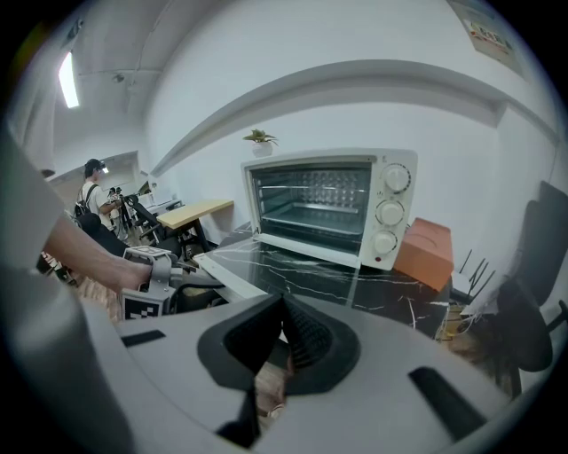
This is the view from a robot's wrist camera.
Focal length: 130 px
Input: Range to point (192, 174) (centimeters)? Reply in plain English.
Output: 145.9 centimetres.
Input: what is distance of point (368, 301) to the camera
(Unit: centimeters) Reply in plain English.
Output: About 21.9 centimetres from the camera.
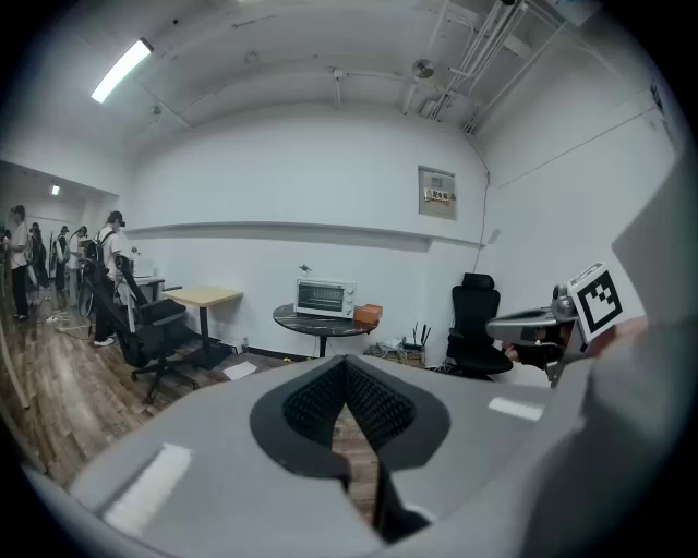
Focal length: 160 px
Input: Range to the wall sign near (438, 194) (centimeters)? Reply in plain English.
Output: 153.0 centimetres.
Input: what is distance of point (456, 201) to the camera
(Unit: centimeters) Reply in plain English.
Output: About 152.3 centimetres from the camera.
